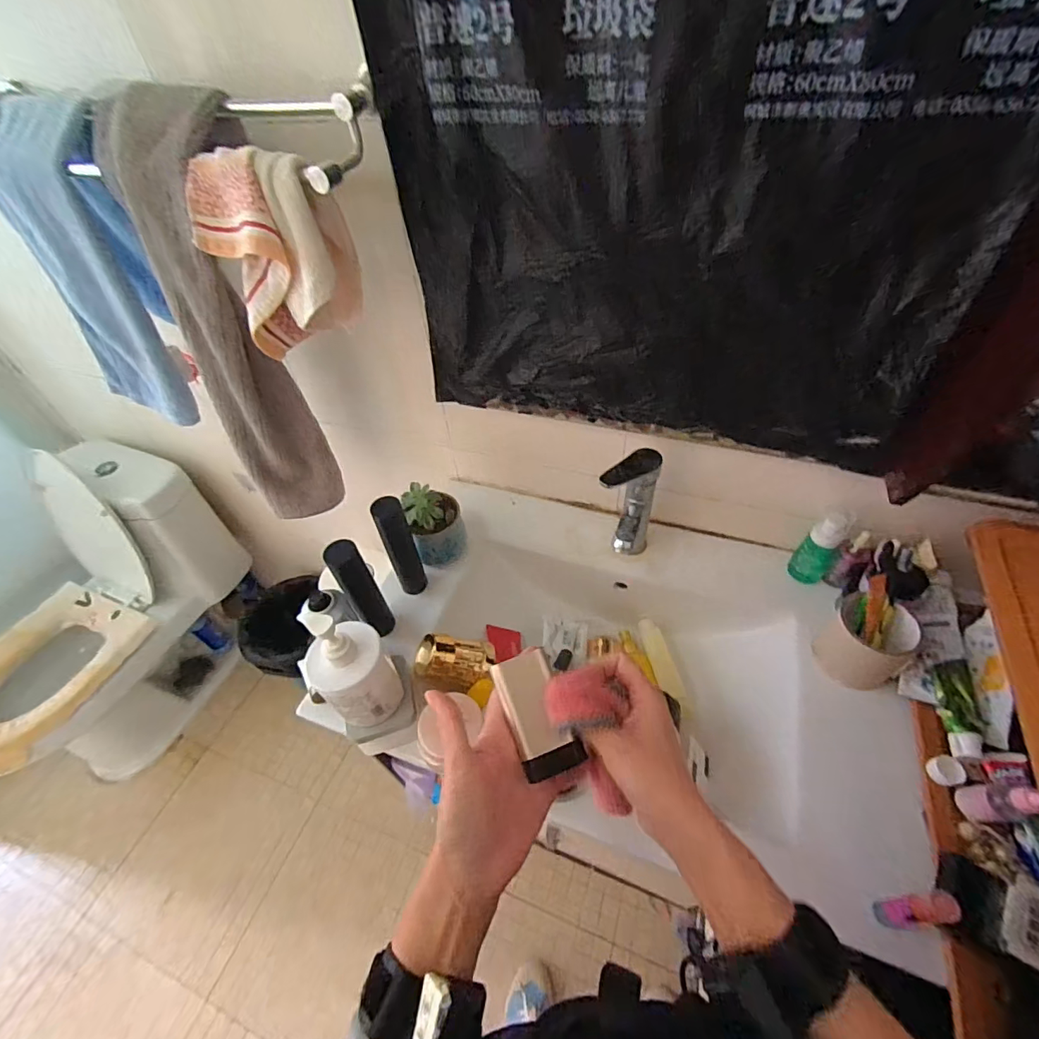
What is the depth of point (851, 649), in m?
0.556
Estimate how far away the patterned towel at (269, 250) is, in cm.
53.5
